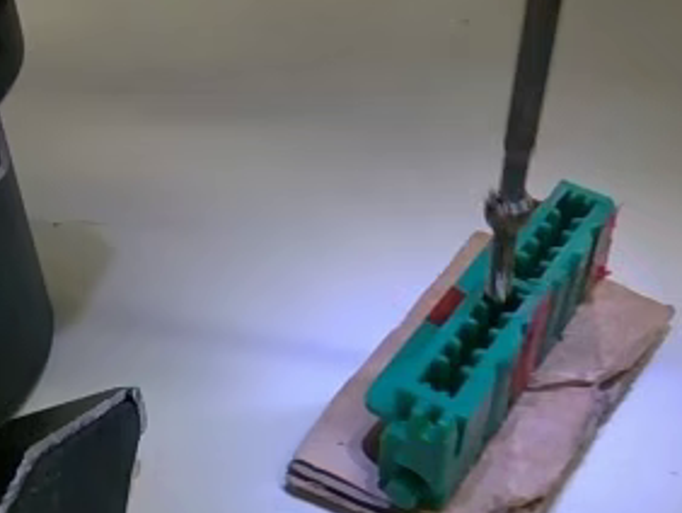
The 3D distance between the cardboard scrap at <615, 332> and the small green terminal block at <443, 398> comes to 35mm.
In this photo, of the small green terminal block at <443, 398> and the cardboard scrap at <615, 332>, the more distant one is the cardboard scrap.
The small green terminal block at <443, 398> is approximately 13mm in width.
